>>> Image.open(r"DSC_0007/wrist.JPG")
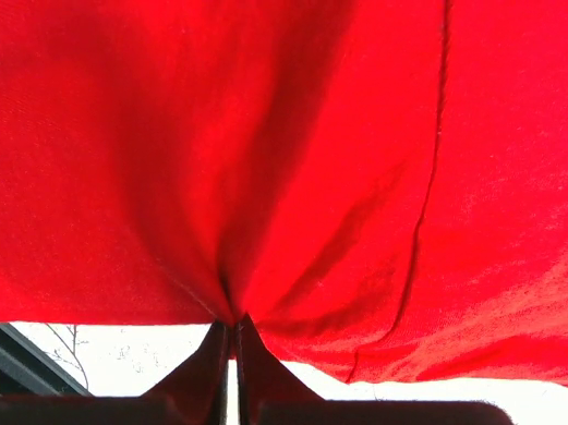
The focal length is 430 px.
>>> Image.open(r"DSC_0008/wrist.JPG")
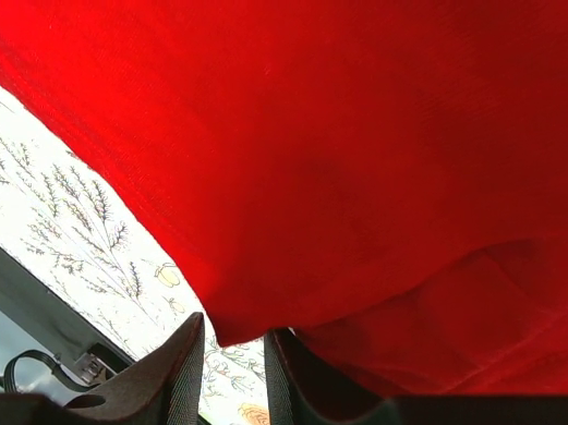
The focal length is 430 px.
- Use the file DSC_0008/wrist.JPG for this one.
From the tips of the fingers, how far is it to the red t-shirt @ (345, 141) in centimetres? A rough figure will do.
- Around 8 cm, I'd say.
